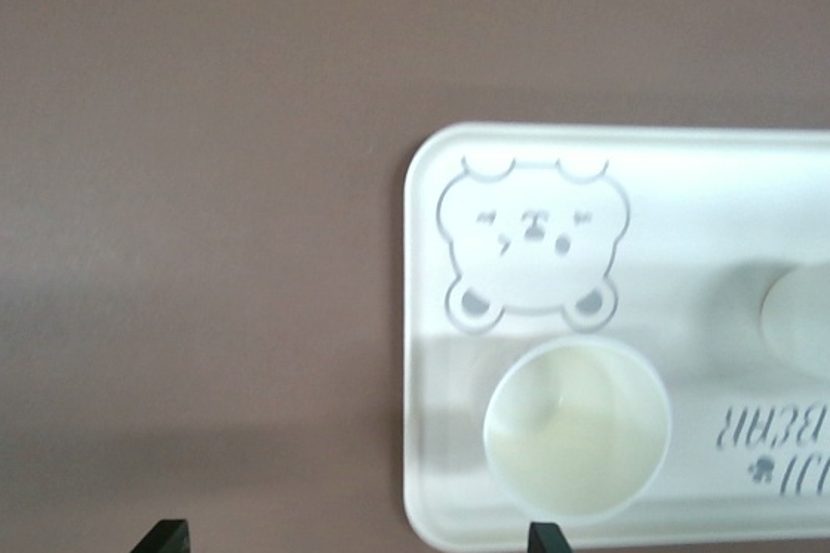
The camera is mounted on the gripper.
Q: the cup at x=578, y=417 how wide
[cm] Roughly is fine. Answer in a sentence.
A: I'd put it at 9 cm.
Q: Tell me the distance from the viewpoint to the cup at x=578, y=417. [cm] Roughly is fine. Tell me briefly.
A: Looks like 31 cm.
